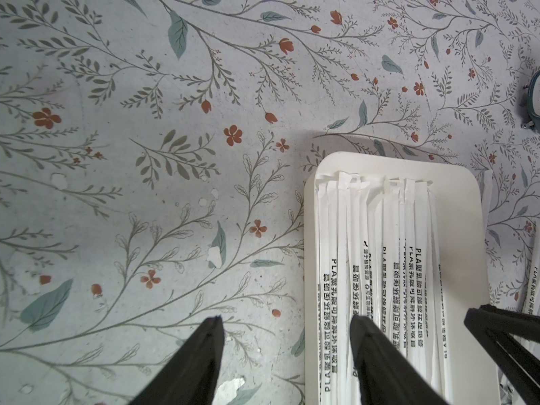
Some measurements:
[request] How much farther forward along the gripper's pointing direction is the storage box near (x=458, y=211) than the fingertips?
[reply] Looks like 14.9 centimetres.
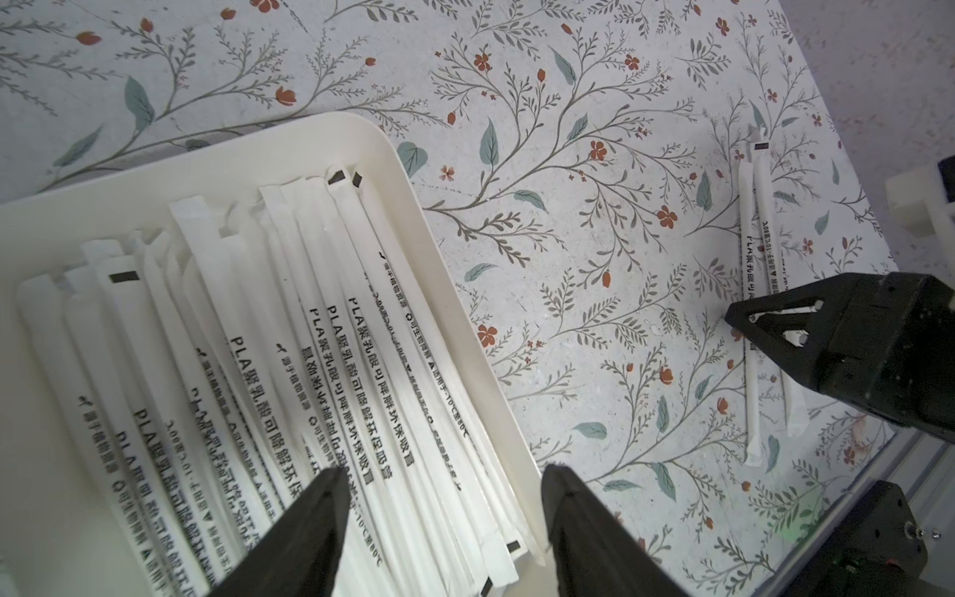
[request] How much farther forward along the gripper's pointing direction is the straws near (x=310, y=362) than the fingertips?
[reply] Looks like 7.9 centimetres.
